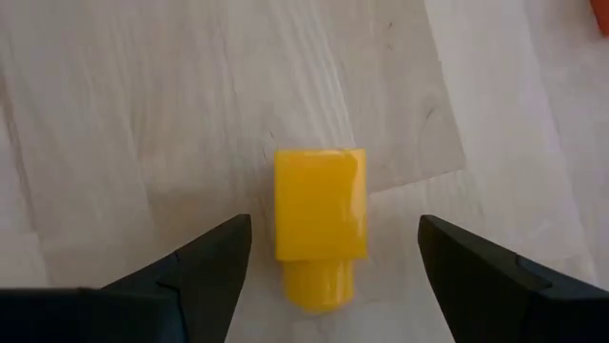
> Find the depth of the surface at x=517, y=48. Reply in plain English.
About 14.1 centimetres.
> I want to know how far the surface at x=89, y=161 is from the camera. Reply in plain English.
I'd estimate 12.9 centimetres.
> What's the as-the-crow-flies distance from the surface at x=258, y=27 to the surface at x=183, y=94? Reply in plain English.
Looks like 4.4 centimetres.
